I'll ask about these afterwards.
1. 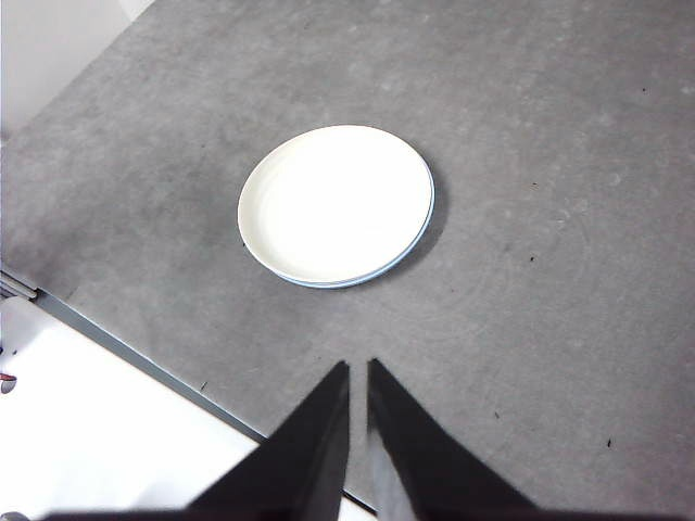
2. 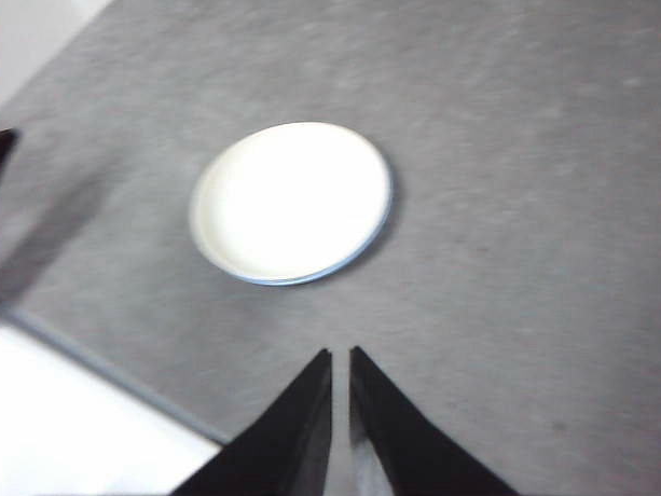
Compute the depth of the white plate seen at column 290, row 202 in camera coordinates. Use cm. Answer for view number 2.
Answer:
around 52.9 centimetres
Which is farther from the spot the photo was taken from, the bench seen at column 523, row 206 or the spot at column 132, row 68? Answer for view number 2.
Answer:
the spot at column 132, row 68
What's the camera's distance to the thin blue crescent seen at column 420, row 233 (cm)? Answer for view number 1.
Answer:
around 47.9 centimetres
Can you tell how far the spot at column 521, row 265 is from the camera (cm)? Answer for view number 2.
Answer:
around 44.4 centimetres
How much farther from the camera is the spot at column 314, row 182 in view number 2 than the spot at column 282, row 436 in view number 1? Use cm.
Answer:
45.0 centimetres
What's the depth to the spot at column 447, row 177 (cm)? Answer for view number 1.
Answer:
around 52.5 centimetres
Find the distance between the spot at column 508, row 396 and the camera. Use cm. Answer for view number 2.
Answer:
around 39.1 centimetres
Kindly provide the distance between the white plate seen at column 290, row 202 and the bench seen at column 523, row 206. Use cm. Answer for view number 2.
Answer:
around 23.9 centimetres
